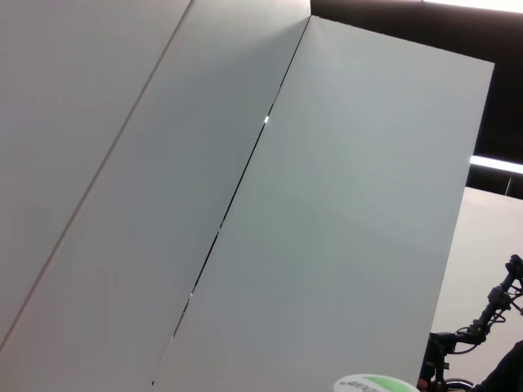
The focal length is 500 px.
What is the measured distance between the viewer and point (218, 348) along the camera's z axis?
825mm

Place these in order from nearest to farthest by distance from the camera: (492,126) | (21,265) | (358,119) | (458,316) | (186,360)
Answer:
(21,265), (186,360), (358,119), (458,316), (492,126)

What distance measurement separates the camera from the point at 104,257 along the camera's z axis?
573 mm

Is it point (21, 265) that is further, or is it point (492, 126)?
point (492, 126)

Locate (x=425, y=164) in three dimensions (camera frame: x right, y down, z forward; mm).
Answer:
(305, -61, 904)

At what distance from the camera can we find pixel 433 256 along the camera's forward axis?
0.846 metres

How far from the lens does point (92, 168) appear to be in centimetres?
50.9

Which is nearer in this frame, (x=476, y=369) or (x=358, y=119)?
(x=358, y=119)

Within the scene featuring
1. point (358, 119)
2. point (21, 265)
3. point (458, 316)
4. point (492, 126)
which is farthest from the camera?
point (492, 126)

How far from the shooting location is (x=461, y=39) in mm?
2833

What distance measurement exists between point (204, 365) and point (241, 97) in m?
0.443

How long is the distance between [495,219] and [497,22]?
3.574 ft

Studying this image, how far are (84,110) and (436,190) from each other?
63.7cm

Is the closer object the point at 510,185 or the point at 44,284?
the point at 44,284

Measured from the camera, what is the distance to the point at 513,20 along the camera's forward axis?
102.56 inches

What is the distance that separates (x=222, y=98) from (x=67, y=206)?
12.82 inches

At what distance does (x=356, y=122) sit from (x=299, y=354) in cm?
43.6

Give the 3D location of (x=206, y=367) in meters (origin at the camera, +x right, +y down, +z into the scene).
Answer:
(-0.081, 0.277, 0.816)

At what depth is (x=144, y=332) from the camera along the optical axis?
0.729m

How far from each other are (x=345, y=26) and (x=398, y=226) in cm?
43.1

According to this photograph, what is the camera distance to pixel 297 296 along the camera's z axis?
84.4 centimetres

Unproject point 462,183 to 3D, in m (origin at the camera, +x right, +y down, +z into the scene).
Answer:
(0.364, -0.026, 0.885)

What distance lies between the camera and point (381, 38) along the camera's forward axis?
3.281 feet
